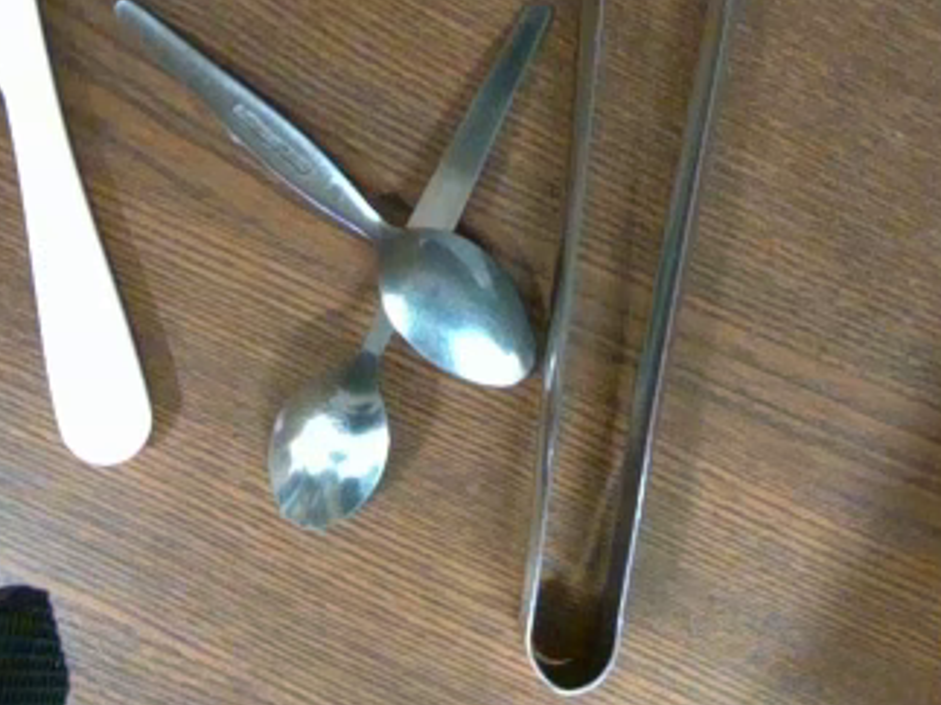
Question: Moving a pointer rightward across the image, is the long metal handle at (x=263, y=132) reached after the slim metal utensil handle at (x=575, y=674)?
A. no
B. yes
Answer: A

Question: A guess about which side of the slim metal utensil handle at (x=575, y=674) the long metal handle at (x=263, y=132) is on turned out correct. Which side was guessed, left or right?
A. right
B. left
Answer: B

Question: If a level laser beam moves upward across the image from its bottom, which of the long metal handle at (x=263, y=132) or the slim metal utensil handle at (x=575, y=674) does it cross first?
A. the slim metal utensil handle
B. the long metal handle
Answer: A

